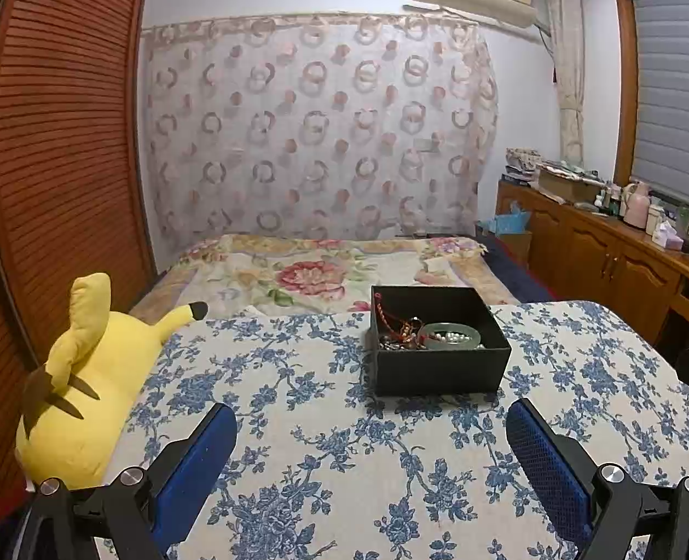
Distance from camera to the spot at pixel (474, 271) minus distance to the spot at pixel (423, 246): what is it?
approximately -8.4 inches
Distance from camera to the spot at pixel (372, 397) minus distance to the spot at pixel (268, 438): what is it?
approximately 1.8 inches
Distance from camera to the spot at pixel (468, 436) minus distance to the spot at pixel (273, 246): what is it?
approximately -46.7 inches
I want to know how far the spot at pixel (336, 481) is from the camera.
approximately 8.8 inches
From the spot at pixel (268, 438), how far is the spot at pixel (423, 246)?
approximately 51.6 inches
